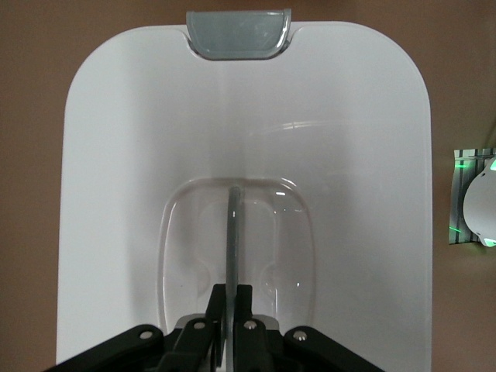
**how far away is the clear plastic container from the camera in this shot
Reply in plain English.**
About 0.198 m.

